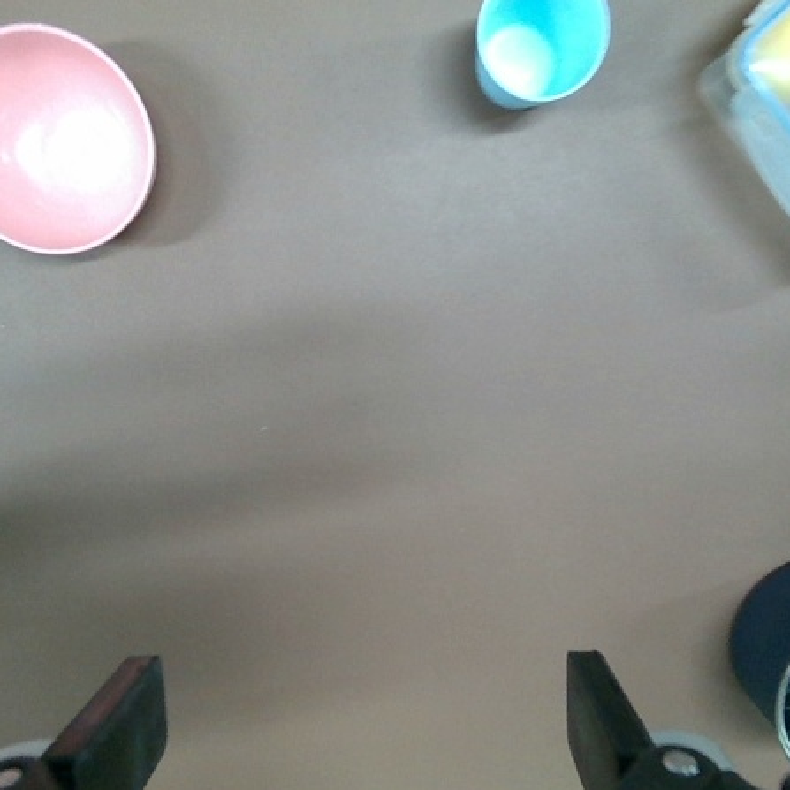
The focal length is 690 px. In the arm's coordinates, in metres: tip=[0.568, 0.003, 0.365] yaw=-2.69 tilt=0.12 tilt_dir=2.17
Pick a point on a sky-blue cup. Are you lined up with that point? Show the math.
Sky-blue cup: at (541, 34)
Spot straight below the gripper: (386, 379)
Gap right in the image ≈ 0.111 m
Gap up in the image ≈ 0.238 m
Image right, in the arm's axes = (cos(yaw), sin(yaw)) = (cos(-2.69), sin(-2.69)) = (-0.900, -0.436)
Image up, in the arm's axes = (-sin(yaw), cos(yaw)) = (0.436, -0.900)
Move = gap right · image right + gap up · image up = 0.111 · (-0.900, -0.436) + 0.238 · (0.436, -0.900) = (0.004, -0.263) m
Target = tip + move = (0.568, 0.003) + (0.004, -0.263) = (0.572, -0.260) m
Length of the move = √(0.004² + (-0.263)²) = 0.263 m
Lined up (within 0.02 m)? 0.263 ≥ 0.02, so no
